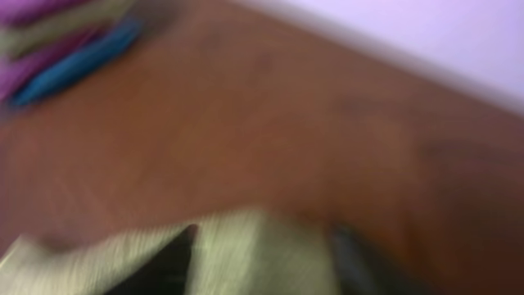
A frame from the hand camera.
Operator: How far forward until the jaws are level with the purple cloth seen at (x=19, y=70) in metres?
Robot: Around 0.207 m to go.
Operator: Say the move that gets the fingers lined up with the purple cloth seen at (x=19, y=70). In metres, please.
Robot: 0.251 m to the left and 0.029 m up, roughly.
